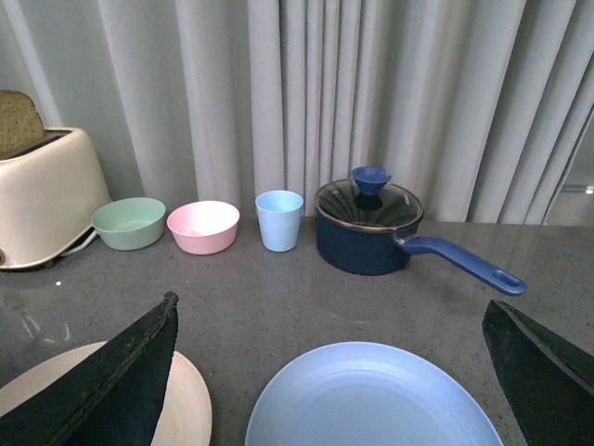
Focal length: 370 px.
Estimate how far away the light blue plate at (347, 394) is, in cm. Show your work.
True size ≈ 20.0 cm
Edge pixels: (261, 393), (469, 393)
Apparent size = 469 - 261 = 208 px
Distance = focal length · true size / apparent size = 370 · 20.0 / 208 = 35.6 cm
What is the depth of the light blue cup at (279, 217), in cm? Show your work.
True size ≈ 10.4 cm
Edge pixels: (279, 190), (279, 251)
Apparent size = 251 - 190 = 61 px
Distance = focal length · true size / apparent size = 370 · 10.4 / 61 = 63.1 cm
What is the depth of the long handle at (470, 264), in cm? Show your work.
True size ≈ 15.4 cm
Edge pixels: (408, 239), (526, 288)
Apparent size = √((526 - 408)² + (288 - 239)²) = 128 px
Distance = focal length · true size / apparent size = 370 · 15.4 / 128 = 44.5 cm
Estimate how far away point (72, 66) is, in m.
0.601
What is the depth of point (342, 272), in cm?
55.4
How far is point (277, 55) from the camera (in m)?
0.540
